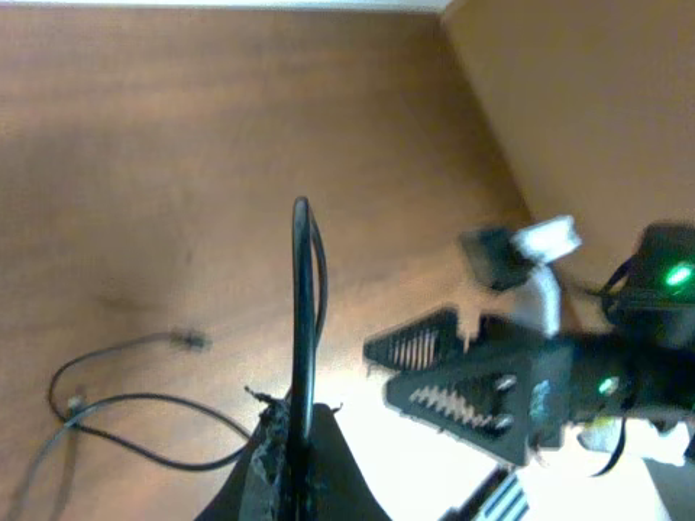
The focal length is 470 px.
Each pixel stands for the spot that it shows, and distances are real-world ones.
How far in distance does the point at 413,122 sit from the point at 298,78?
219mm

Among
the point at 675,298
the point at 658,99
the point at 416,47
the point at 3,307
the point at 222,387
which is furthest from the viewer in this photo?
the point at 416,47

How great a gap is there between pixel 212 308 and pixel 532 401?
0.337 meters

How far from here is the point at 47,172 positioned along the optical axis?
1.395 feet

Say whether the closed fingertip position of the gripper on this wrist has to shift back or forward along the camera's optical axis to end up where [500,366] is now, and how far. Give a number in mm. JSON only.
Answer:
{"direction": "forward", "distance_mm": 159}

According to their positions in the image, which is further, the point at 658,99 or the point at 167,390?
the point at 658,99

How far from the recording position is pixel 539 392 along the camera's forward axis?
257 millimetres

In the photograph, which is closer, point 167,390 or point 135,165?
point 167,390

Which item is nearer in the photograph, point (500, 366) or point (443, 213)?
point (500, 366)

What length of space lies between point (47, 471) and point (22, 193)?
246 mm

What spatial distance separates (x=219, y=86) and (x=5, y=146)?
0.253m

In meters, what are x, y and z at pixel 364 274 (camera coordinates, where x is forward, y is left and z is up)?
(0.631, -0.020, -0.018)

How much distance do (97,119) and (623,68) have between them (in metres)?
0.773

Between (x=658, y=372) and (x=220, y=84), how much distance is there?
52.7 centimetres

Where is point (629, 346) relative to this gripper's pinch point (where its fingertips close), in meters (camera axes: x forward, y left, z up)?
(0.204, -0.180, -0.019)

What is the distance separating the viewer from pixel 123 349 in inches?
16.73

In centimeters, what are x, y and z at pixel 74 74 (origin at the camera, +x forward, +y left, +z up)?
(46.6, 28.5, 19.5)

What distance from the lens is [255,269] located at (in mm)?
533

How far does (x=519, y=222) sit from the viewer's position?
0.894 m

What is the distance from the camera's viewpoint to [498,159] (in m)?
0.907

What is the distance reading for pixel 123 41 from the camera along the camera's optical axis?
1.674ft

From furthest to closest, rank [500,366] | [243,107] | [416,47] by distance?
[416,47] → [243,107] → [500,366]

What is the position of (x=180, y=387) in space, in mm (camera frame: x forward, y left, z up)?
(447, 164, -124)

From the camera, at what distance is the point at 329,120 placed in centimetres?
66.9

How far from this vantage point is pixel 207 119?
54.9 centimetres

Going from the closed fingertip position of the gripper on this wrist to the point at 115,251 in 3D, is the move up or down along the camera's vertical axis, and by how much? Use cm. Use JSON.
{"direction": "up", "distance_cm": 4.3}

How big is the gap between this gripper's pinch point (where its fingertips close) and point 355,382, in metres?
0.494
